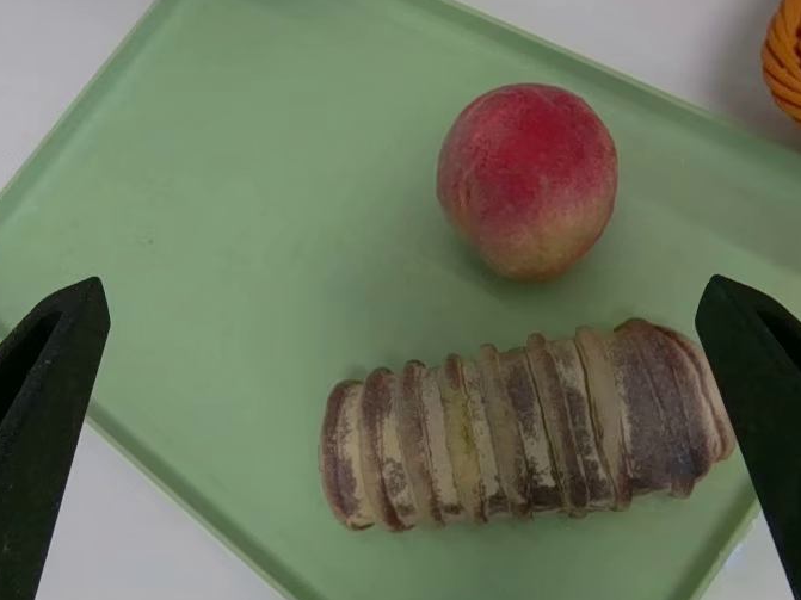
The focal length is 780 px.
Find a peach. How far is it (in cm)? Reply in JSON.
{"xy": [525, 159], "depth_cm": 27.5}
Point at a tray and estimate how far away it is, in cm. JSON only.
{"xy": [223, 185], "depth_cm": 39.3}
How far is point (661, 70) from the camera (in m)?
0.349
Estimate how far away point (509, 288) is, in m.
0.337
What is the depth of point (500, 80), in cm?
36.9
